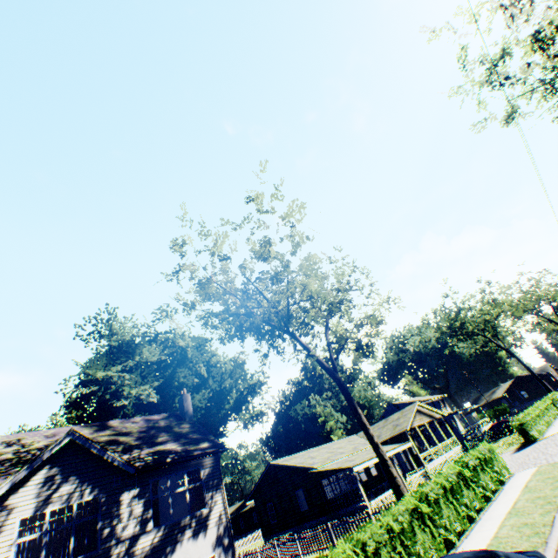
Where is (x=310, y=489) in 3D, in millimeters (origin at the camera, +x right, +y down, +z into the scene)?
(2910, 19256, 25516)

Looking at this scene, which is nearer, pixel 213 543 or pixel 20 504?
pixel 20 504

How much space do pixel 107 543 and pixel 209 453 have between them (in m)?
5.62

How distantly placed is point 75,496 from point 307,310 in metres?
17.6

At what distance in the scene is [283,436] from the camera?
212 feet

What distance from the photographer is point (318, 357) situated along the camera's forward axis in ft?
67.1

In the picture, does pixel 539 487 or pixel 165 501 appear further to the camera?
pixel 165 501

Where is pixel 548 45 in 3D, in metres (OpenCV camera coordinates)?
(12.32, -10.65, 12.74)

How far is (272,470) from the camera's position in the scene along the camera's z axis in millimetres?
29469

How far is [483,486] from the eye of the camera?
43.8 feet

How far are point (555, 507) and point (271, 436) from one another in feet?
220

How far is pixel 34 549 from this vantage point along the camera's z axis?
36.1 feet

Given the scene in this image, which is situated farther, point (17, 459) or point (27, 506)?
point (17, 459)

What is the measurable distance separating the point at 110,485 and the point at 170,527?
3.56 metres

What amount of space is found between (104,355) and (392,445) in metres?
38.3

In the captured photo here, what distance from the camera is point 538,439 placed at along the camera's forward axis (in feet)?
72.7

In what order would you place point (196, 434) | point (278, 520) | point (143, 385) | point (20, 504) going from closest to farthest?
point (20, 504)
point (196, 434)
point (278, 520)
point (143, 385)

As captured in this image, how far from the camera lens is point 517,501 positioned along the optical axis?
1127 cm

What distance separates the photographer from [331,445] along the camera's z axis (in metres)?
33.4

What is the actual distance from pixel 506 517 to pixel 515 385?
7671 centimetres

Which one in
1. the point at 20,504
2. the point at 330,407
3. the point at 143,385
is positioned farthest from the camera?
the point at 330,407

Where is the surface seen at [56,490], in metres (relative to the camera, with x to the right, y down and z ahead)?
(-9.72, 9.22, 12.17)

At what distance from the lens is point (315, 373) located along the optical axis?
72.4 metres
